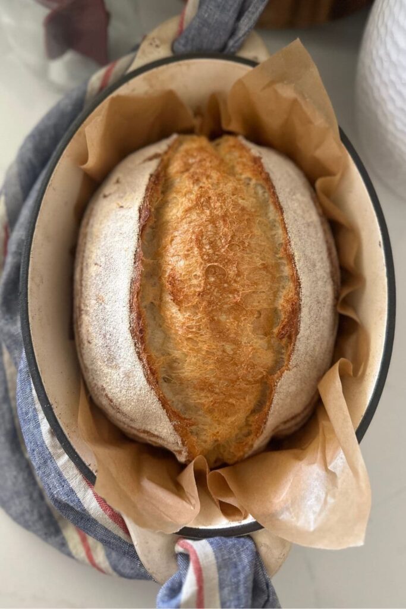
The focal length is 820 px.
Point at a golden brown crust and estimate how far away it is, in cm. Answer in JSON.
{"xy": [213, 294], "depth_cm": 49.4}
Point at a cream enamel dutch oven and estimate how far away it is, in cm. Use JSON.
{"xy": [60, 248], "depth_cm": 54.3}
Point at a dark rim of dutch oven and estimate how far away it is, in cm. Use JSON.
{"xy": [24, 290], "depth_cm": 50.7}
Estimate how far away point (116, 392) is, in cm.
51.1
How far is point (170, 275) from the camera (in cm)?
50.1
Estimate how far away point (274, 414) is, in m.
0.513
